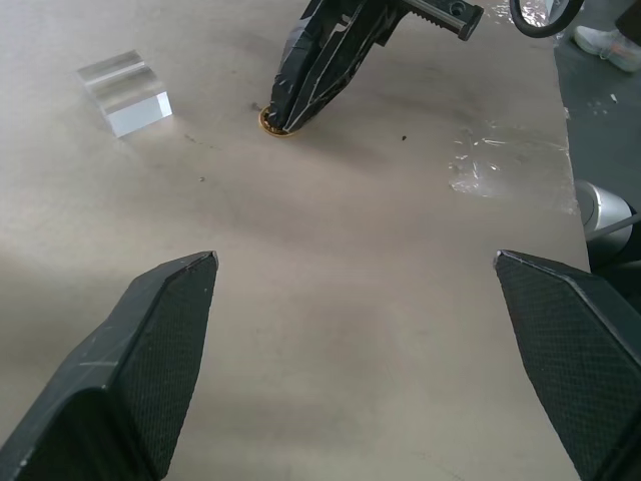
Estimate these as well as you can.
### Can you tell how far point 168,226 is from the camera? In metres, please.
0.162 m

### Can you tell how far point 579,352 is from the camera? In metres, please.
0.069 m

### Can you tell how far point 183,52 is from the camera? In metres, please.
0.214 m

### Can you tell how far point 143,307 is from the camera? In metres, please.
0.067 m

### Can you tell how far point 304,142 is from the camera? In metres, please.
0.194 m

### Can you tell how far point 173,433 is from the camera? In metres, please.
0.071 m

